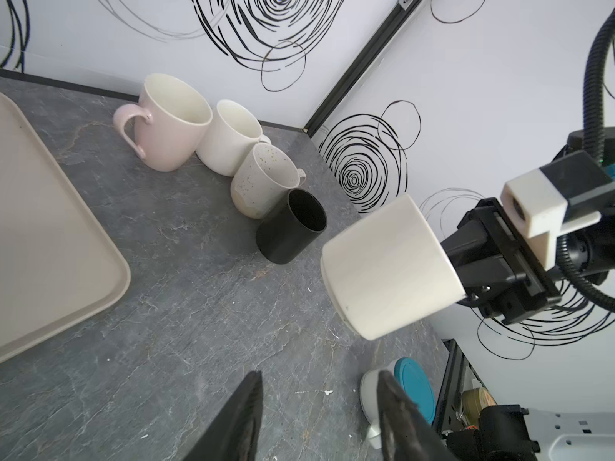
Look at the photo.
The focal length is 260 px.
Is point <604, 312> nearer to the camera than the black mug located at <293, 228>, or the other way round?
The black mug located at <293, 228>
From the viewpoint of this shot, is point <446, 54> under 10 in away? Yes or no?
No
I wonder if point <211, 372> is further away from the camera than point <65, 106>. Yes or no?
No
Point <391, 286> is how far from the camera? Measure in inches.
6.5 in
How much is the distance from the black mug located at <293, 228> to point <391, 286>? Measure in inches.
9.1 in
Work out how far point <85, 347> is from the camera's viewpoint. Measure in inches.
9.5 in
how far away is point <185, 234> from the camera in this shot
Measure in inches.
14.2 in
